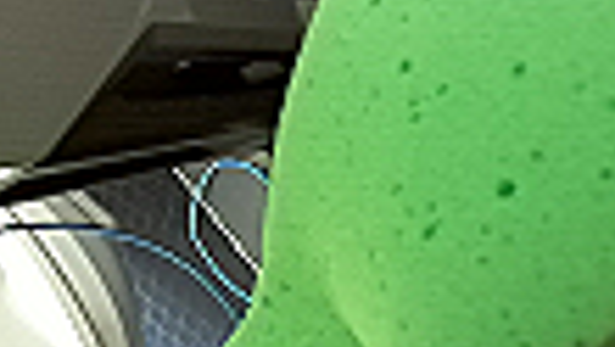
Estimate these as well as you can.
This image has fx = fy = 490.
I'd like the distance from the camera to point (36, 92). Answer: 17.2 cm.
I'd like the distance from the camera to point (159, 120). Answer: 21.4 cm.
I'd like the distance from the camera to point (148, 288). Answer: 112.5 cm.
